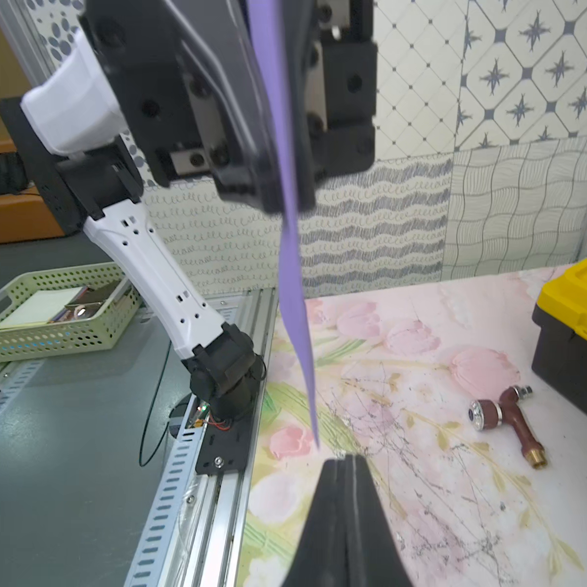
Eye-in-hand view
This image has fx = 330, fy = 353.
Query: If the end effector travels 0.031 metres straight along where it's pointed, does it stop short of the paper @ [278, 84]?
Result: No.
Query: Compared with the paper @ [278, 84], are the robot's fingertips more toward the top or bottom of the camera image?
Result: The robot's fingertips are nearer the bottom of the camera image than the paper @ [278, 84].
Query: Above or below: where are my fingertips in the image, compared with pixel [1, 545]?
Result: In the image, the fingertips are above pixel [1, 545].
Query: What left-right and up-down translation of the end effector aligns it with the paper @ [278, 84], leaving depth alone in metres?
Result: 0.014 metres to the left and 0.093 metres up should do it.
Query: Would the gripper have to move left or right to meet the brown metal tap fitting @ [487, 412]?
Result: From what I can see, right.
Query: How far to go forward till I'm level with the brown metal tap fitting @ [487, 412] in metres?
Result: Around 0.275 metres forward.
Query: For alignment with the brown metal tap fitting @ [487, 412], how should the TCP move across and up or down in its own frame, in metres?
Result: To line the gripper up with the brown metal tap fitting @ [487, 412] in its own frame, it should move 0.201 metres to the right and 0.262 metres down.
